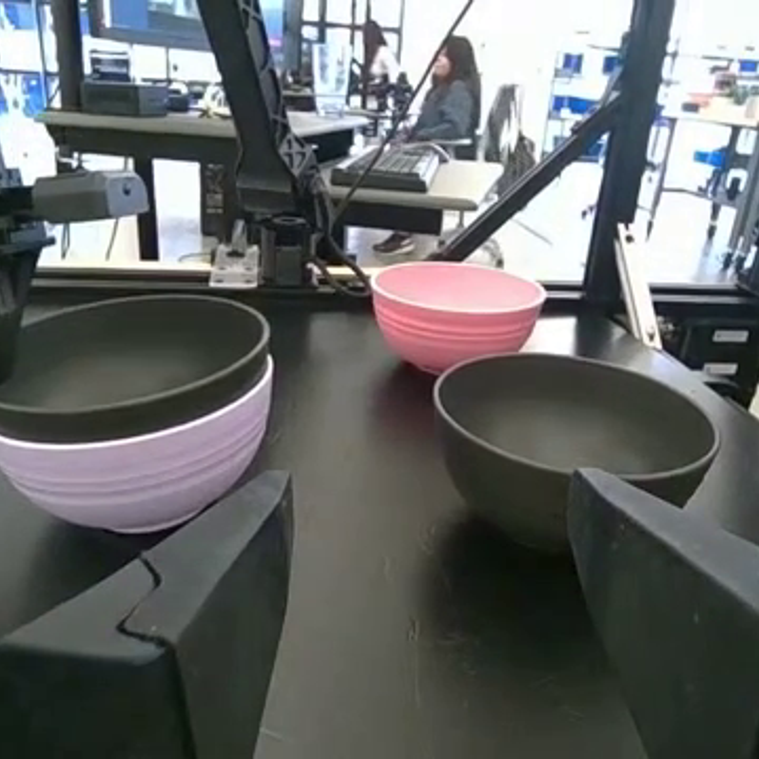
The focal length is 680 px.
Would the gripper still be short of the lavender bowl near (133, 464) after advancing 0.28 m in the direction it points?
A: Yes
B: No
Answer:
B: No
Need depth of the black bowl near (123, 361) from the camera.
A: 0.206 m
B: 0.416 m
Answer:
B: 0.416 m
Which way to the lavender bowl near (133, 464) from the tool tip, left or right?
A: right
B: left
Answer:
B: left
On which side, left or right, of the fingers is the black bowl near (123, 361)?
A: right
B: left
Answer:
B: left
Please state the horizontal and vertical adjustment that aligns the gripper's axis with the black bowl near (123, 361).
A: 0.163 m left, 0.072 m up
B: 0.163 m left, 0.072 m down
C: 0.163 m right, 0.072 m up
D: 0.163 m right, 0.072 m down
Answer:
B: 0.163 m left, 0.072 m down
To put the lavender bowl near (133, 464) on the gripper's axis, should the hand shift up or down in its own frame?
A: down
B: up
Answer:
A: down
